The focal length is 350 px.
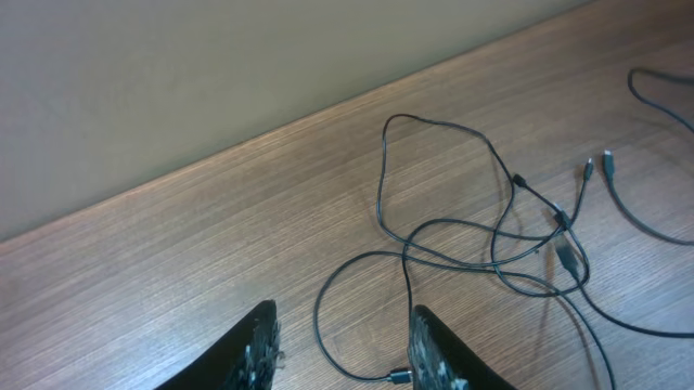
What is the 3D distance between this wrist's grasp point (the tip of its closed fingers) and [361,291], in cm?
29.7

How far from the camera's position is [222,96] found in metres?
0.424

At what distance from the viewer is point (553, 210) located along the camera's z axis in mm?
412

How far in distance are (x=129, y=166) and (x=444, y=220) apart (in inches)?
15.70

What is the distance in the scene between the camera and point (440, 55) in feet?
1.749

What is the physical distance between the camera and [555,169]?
0.437m

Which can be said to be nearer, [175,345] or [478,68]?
[175,345]

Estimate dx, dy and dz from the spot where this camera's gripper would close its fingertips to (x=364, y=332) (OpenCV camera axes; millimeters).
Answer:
(19, 108, 269)

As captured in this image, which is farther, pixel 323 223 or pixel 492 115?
pixel 492 115

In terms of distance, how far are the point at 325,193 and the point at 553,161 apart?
29.1cm

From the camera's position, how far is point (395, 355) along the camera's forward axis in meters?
0.352

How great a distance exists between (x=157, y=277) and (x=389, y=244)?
0.272 meters

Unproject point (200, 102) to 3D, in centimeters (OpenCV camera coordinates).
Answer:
(-17.6, -11.1, 41.7)

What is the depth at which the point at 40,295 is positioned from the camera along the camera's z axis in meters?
0.405

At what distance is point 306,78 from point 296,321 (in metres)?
0.299

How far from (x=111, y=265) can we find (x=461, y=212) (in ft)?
1.386

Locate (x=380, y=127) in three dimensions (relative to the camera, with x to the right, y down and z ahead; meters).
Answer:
(0.045, -0.094, 0.483)

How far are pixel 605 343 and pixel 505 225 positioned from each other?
0.483ft

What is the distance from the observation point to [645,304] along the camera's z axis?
0.358m

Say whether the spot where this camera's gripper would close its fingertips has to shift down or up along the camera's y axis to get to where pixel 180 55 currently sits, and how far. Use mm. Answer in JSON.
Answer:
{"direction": "up", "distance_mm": 178}

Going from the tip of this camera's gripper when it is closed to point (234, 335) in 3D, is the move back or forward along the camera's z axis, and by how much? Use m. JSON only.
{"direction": "back", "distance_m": 0.023}

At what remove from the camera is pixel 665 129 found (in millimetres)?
453

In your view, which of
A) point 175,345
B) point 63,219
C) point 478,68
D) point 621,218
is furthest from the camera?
point 478,68

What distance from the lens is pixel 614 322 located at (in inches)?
13.88

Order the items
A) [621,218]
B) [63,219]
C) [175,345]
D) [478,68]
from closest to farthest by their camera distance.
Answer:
[175,345]
[621,218]
[63,219]
[478,68]

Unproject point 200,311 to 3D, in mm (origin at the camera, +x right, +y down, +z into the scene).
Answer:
(-162, 127, 385)
